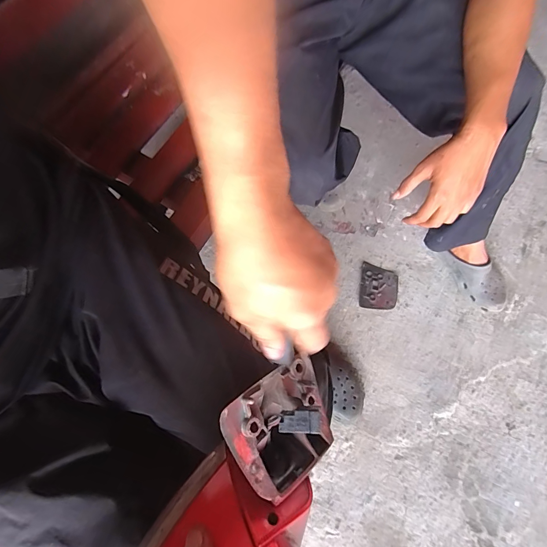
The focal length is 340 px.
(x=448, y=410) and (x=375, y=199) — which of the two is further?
(x=375, y=199)

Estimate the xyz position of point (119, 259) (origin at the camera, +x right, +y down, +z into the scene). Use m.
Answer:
(-0.161, -0.015, 0.355)

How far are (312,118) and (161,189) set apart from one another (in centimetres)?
29.2

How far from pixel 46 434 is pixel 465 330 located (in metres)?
0.957

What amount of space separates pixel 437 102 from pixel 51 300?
0.677m

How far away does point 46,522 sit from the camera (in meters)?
0.303

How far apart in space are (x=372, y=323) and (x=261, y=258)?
0.777 meters

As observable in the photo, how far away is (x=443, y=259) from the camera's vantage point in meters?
0.969

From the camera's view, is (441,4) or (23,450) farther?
(441,4)

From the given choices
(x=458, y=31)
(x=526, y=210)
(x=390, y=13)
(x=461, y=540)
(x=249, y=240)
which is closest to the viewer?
(x=249, y=240)

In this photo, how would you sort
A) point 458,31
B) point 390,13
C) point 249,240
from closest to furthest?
1. point 249,240
2. point 458,31
3. point 390,13

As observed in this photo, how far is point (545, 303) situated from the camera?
954 millimetres

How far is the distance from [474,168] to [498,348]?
64.4 centimetres

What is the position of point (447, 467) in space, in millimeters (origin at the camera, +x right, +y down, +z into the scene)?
(423, 473, 830)

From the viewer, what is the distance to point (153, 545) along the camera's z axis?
0.896 feet

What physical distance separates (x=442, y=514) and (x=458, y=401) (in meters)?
0.261

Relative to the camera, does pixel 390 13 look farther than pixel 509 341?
No

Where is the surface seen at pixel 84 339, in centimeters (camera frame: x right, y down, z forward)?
(-19.1, 6.7, 34.4)

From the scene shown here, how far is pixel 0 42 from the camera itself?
1.622ft

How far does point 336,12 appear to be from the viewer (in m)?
0.529

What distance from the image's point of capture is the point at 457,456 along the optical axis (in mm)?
840

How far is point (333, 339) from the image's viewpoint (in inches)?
35.92

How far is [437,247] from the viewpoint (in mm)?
824
